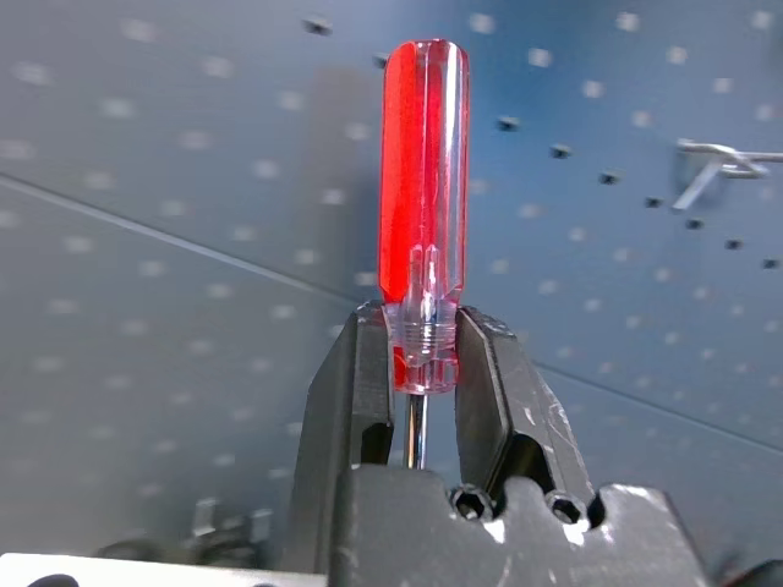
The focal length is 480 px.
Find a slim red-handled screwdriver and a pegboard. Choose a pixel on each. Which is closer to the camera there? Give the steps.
Slim red-handled screwdriver: pixel (422, 184), depth ≈ 12.0 cm
Pegboard: pixel (184, 184), depth ≈ 17.3 cm
Depths: 12.0 < 17.3
Closer: slim red-handled screwdriver
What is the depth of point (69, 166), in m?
0.164
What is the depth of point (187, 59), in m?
0.161
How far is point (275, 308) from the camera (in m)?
0.190
